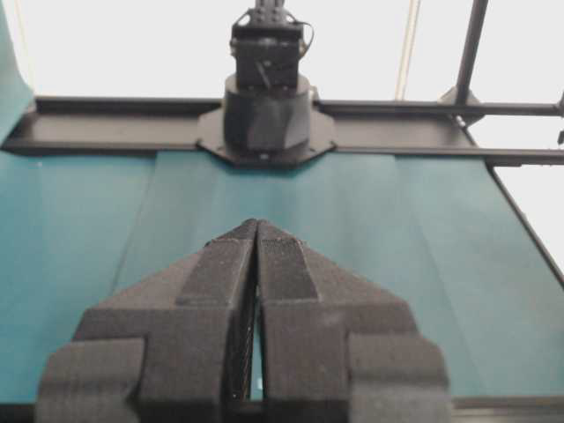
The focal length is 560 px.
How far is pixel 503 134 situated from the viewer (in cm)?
80.6

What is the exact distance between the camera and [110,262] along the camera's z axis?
1.720 ft

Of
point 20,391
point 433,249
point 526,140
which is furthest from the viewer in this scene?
point 526,140

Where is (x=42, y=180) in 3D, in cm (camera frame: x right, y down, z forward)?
(-27.4, -3.3, 66.9)

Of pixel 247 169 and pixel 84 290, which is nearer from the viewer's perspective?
pixel 84 290

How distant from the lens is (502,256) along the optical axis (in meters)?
0.55

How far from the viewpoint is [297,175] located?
680 millimetres

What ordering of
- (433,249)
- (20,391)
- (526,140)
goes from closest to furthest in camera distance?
(20,391), (433,249), (526,140)

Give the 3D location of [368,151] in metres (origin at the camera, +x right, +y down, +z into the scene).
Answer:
(0.128, -0.075, 0.740)

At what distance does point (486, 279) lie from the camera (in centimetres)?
51.3

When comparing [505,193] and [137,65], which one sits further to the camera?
[137,65]

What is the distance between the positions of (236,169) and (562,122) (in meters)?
0.52

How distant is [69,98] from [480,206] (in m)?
0.62

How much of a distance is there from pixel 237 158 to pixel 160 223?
6.22 inches

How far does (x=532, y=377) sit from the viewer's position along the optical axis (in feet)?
1.34

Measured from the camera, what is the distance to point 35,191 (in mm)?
644

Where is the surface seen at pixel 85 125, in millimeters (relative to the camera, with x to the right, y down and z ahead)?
(-269, -119, 809)

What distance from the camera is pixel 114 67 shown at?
977 mm

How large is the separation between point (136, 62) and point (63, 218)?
1.517 feet

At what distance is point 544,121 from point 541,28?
0.17 metres

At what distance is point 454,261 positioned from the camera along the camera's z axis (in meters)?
0.54

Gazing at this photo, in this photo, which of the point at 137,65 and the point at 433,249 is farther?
the point at 137,65

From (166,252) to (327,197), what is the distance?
0.20 metres
